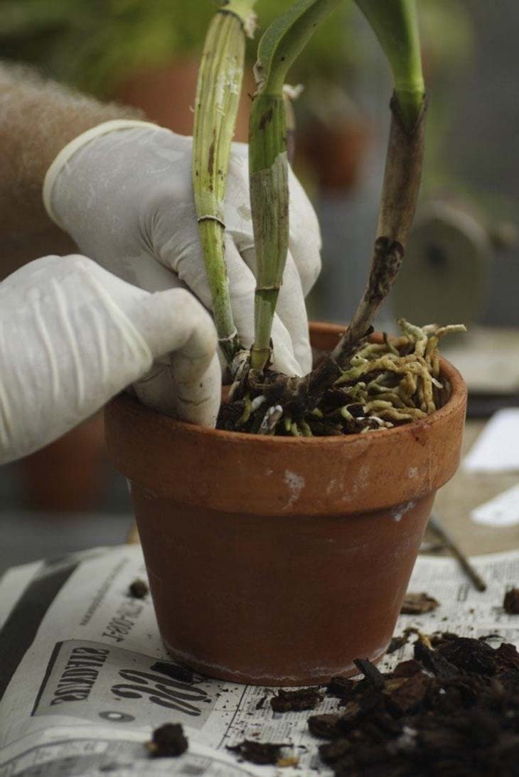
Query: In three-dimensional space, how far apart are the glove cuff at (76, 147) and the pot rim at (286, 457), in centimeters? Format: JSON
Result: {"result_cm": 21}
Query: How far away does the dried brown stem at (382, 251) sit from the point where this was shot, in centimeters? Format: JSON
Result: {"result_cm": 60}
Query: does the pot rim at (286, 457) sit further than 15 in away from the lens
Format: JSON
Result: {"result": true}
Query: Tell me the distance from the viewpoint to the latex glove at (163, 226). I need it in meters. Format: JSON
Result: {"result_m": 0.67}
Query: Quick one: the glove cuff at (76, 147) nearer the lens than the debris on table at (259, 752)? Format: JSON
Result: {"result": false}
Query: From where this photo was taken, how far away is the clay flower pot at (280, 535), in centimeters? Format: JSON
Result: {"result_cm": 63}
